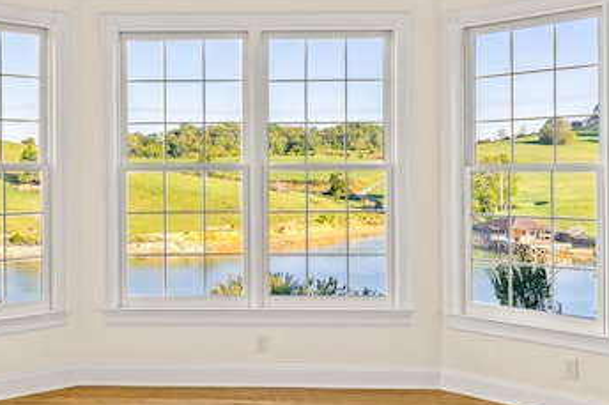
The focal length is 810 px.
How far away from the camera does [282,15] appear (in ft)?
16.7

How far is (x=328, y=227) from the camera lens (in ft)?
17.3

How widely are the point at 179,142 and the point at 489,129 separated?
193cm

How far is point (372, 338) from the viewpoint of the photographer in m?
5.23

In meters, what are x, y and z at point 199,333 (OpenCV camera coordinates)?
(-0.68, 0.84, 5.19)

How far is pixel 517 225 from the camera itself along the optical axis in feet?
16.2

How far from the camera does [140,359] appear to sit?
5160 millimetres

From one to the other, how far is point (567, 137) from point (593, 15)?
0.68 metres

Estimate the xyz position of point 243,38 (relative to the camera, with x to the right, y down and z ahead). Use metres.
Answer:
(-0.39, -1.05, 5.14)

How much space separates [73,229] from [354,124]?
6.28 ft

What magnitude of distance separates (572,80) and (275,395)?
2.54m

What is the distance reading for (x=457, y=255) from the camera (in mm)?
5139

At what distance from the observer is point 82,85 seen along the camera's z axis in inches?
197

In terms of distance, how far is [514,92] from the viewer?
4.93 m

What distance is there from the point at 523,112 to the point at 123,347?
2864 mm

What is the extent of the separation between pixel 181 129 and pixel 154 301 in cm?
112

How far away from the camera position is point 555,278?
480 cm

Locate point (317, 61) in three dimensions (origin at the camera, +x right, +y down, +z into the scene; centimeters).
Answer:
(8, -91, 520)
